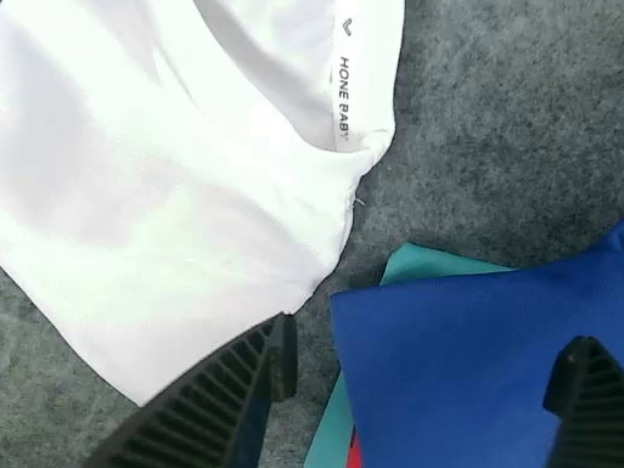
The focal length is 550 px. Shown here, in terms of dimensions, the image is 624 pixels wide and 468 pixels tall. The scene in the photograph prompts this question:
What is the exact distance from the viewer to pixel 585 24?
0.640 ft

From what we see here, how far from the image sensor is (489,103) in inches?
7.98

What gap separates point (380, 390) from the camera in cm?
19.7

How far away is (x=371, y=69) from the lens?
7.72 inches

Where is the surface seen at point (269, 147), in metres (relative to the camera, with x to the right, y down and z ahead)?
(-0.016, -0.032, 0.204)

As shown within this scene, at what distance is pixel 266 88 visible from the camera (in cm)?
19.8

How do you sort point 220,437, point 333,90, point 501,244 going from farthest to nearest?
point 501,244
point 333,90
point 220,437

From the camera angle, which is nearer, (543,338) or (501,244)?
(543,338)

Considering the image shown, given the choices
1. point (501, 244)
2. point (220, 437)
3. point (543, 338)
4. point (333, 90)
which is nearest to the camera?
point (220, 437)

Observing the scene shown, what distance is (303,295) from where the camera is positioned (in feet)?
0.741

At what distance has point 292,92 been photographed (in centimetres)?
19.9

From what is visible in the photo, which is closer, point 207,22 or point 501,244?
point 207,22

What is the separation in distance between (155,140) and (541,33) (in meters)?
0.144

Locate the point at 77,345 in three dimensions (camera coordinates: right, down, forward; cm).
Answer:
(-9.5, 4.6, 22.8)

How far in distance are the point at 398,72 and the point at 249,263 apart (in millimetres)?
92

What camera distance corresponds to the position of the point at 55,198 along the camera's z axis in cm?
20.8

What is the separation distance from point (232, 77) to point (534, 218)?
13.0cm

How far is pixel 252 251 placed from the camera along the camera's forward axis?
0.219 m

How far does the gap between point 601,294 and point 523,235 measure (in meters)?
0.055

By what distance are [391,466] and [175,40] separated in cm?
16.8

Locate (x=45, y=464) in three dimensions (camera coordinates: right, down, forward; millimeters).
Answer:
(-117, 101, 246)

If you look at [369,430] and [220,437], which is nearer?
[220,437]
